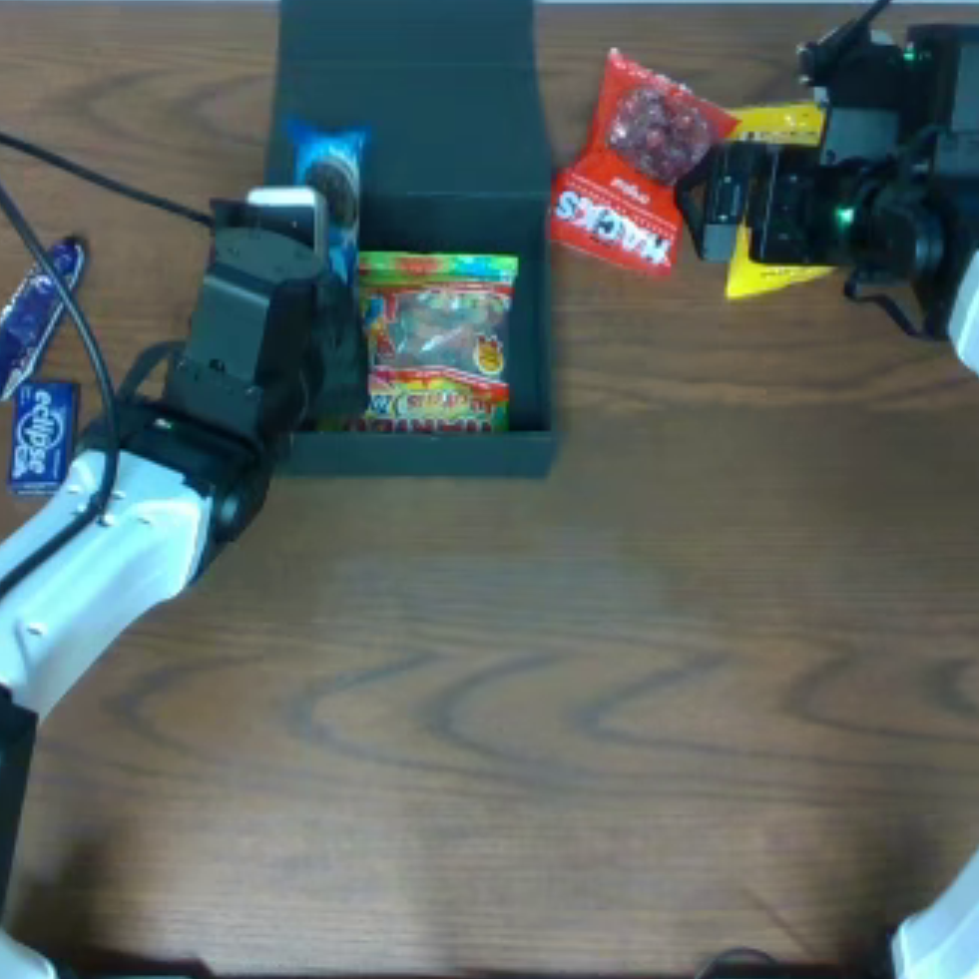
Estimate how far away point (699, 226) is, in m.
0.80
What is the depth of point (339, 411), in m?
0.80
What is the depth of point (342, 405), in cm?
79.6
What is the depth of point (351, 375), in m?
0.79
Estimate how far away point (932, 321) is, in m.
0.64
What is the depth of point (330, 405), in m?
0.80
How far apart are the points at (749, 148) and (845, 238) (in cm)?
7.7
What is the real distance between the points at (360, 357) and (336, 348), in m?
0.01
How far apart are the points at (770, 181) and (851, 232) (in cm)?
5.6
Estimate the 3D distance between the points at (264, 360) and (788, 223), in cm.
31.2
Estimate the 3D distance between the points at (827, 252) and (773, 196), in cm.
4.5
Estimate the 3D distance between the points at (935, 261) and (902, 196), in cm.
9.4
